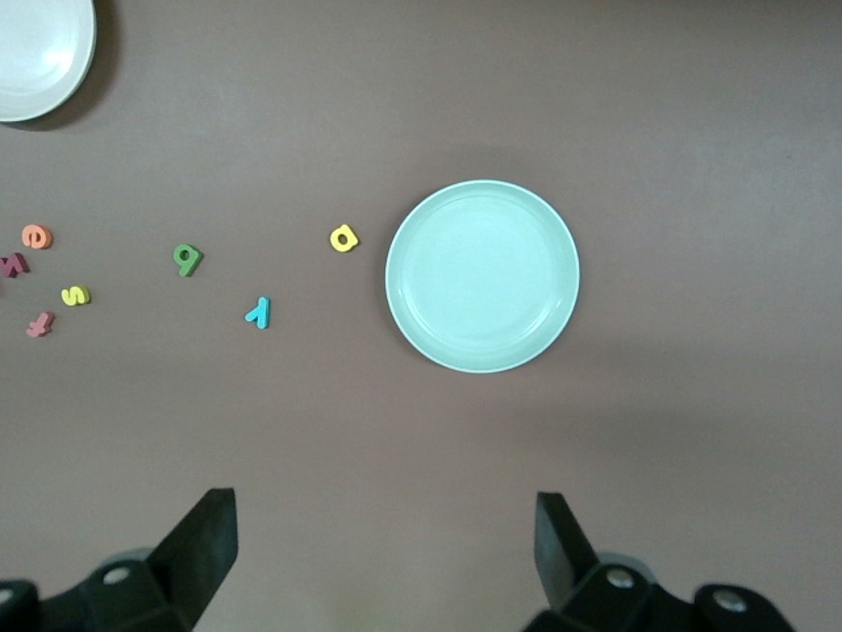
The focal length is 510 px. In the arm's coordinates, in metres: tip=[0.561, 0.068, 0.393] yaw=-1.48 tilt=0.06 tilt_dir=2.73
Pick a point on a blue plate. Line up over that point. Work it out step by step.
Blue plate: at (483, 260)
Spot straight below the gripper: (421, 311)
Offset right in the picture ≈ 0.065 m
Offset up in the picture ≈ 0.054 m
Picture right, in the arm's axes = (cos(yaw), sin(yaw)) = (cos(-1.48), sin(-1.48)) = (0.091, -0.996)
Picture up, in the arm's axes = (-sin(yaw), cos(yaw)) = (0.996, 0.091)
Move = offset right * picture right + offset up * picture up = 0.065 * (0.091, -0.996) + 0.054 * (0.996, 0.091) = (0.060, -0.060) m
New position = tip + move = (0.561, 0.068) + (0.060, -0.060) = (0.621, 0.008) m
Length of the move = sqrt(0.060^2 + (-0.060)^2) = 0.085 m
Lined up before moving (within 0.02 m)? 0.085 >= 0.02, so no
